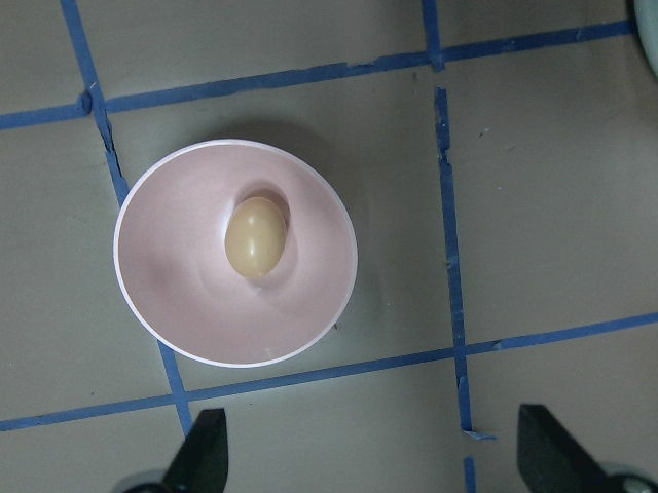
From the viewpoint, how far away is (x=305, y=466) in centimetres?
39.9

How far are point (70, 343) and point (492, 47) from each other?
14.26 inches

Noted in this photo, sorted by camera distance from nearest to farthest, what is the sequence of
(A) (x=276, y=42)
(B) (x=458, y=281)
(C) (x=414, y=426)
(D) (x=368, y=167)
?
(A) (x=276, y=42) → (D) (x=368, y=167) → (B) (x=458, y=281) → (C) (x=414, y=426)

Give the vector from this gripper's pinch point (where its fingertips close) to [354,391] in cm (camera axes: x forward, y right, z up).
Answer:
(22.0, 0.5, -5.9)

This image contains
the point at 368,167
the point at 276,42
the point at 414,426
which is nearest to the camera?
the point at 276,42

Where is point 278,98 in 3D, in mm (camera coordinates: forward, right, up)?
(309, -36, 96)

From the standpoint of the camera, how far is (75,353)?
351mm

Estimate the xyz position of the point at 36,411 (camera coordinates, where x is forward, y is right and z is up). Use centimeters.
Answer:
(36.3, -22.8, -12.7)

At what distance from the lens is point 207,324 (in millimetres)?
316

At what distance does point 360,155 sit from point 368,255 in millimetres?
73

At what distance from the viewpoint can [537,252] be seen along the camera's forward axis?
358 millimetres

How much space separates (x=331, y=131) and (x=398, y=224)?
8.1 cm

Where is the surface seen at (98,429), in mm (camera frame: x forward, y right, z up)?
(372, -184, -145)

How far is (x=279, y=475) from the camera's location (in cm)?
40.0

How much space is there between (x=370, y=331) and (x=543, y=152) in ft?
0.592

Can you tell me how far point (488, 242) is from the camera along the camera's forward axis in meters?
0.352

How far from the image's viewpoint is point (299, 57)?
30.3 centimetres

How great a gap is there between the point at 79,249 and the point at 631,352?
0.436 meters

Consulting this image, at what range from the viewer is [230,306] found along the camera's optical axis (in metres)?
0.331

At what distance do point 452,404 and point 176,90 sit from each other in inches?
12.49

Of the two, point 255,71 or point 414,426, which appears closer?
point 255,71

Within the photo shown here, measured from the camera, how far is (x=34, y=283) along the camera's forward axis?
1.093 ft

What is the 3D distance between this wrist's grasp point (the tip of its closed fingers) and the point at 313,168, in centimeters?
17.7

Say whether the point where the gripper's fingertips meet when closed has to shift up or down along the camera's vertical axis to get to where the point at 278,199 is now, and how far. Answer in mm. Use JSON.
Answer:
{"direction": "up", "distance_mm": 90}

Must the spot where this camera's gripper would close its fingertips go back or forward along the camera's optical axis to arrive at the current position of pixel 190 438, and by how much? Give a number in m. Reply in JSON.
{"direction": "back", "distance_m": 0.034}

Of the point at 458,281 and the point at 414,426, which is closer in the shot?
the point at 458,281

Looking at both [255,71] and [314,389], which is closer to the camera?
[255,71]
